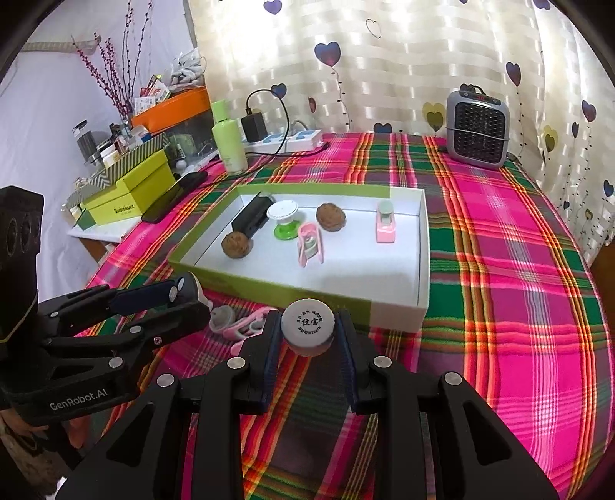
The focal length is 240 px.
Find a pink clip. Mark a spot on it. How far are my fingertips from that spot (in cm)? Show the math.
Where the fingertips would meet: pixel (307, 323), depth ≈ 12.9 cm
Pink clip: pixel (310, 242), depth ≈ 22.6 cm
Ahead = object depth − fingertip depth = 22.6 − 12.9 = 9.7 cm
Right of the fingertips ≈ 0.3 cm
Down from the fingertips ≈ -5.2 cm
Distance = √(ahead² + right² + down²) = √(9.7² + 0.3² + (-5.2)²) = 11.0 cm
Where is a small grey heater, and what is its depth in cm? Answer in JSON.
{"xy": [477, 119], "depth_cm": 25.8}
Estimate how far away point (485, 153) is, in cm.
28.4
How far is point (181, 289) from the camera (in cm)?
14.1
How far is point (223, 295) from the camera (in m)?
0.217
